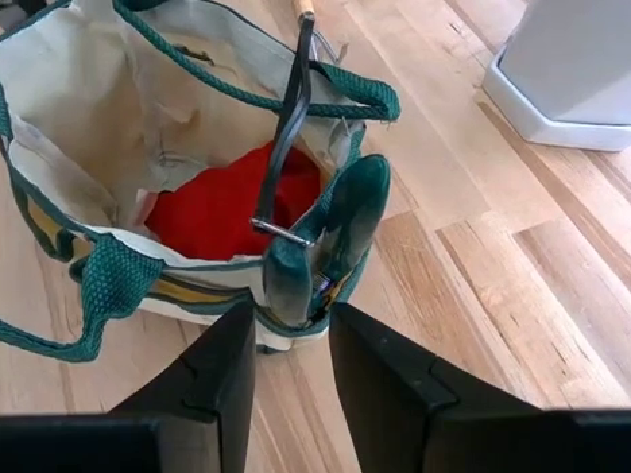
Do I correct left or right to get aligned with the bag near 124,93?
Left
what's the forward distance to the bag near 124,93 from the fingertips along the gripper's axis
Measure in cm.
19.0 cm
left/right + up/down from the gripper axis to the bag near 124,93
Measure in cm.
9.4 cm to the left / 4.8 cm up
